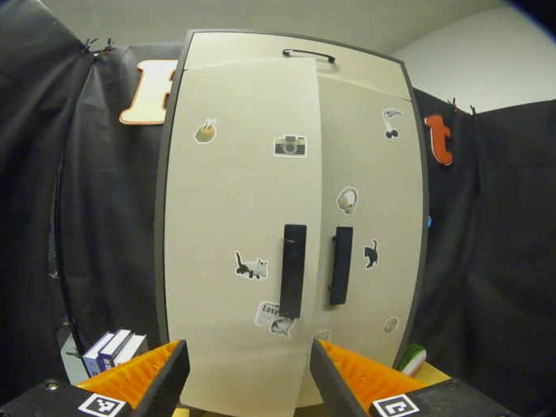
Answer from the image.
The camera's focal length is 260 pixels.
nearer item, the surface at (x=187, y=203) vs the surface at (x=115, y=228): The surface at (x=187, y=203)
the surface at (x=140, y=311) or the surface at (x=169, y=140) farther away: The surface at (x=140, y=311)
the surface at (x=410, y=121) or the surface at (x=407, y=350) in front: The surface at (x=410, y=121)
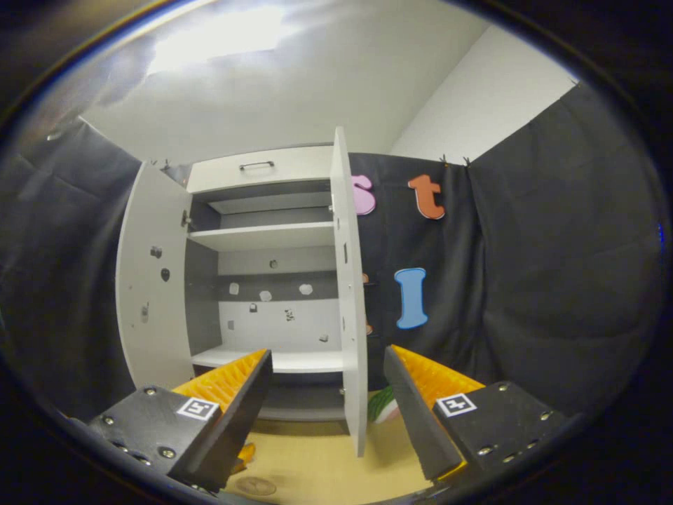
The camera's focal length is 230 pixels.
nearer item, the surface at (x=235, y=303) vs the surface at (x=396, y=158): The surface at (x=235, y=303)
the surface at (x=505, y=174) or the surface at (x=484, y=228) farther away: The surface at (x=484, y=228)
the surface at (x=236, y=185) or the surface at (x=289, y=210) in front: The surface at (x=236, y=185)
